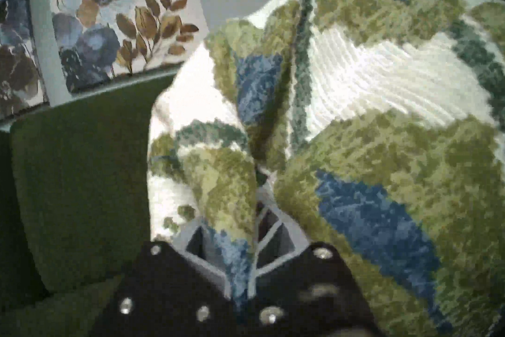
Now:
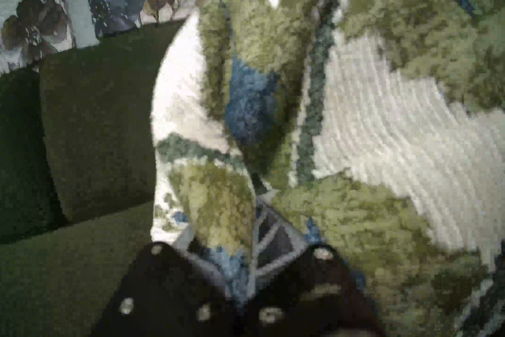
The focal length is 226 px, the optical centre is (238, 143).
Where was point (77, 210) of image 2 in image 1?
[59, 282]
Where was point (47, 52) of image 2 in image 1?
[19, 108]
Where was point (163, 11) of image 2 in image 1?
[136, 61]
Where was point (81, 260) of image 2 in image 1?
out of view
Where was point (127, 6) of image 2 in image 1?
[99, 57]
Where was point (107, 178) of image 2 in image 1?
[86, 248]
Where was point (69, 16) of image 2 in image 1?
[40, 69]
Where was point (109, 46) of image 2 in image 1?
[81, 106]
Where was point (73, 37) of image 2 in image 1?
[44, 92]
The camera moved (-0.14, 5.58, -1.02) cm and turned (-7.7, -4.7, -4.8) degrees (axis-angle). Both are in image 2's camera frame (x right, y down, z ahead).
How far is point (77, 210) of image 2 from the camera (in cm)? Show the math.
Match in image 1: (59, 282)
Lens distortion: too large to triangulate
Depth ~ 48.7 cm
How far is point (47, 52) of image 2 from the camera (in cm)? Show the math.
Match in image 1: (19, 108)
Lens distortion: too large to triangulate
Depth ~ 76.1 cm
